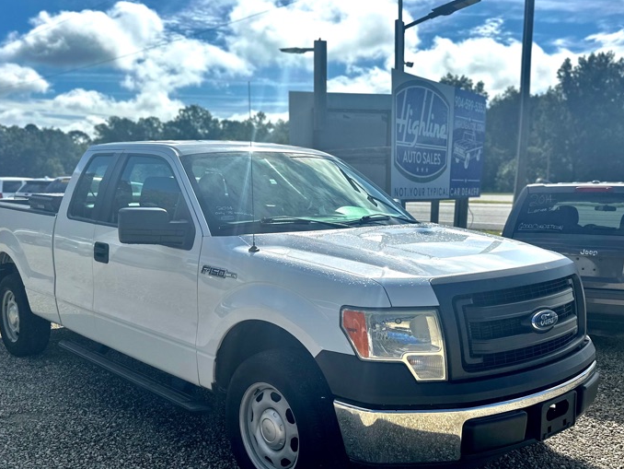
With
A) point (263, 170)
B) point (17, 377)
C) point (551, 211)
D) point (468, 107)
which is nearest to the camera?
point (263, 170)

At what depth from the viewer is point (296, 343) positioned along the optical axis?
3.36m

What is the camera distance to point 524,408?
313cm

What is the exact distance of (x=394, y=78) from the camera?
32.7 ft

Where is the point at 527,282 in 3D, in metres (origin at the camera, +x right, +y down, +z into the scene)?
(1.07, 0.24, 3.33)

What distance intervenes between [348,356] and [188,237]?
138 cm

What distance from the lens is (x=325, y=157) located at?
515 cm

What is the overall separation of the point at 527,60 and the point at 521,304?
10162 millimetres

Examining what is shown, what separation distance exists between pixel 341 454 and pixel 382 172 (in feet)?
27.5

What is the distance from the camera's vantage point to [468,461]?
3009mm

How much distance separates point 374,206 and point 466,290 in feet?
5.62

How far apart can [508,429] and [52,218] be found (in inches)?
156

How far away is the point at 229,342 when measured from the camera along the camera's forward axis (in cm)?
368

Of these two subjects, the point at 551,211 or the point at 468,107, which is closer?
the point at 551,211

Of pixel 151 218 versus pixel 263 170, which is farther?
pixel 263 170

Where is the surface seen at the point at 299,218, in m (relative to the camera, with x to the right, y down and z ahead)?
(-0.08, -0.10, 4.16)

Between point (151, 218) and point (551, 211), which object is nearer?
point (151, 218)

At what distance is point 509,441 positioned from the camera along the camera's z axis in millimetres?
3063

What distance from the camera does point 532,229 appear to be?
6.71 meters

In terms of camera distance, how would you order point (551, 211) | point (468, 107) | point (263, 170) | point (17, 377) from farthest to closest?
point (468, 107)
point (551, 211)
point (17, 377)
point (263, 170)

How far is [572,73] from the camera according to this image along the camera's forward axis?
77.7 metres

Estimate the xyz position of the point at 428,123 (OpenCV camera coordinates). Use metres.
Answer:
(1.86, -1.77, 10.79)

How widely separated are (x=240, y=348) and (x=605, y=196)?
14.2ft
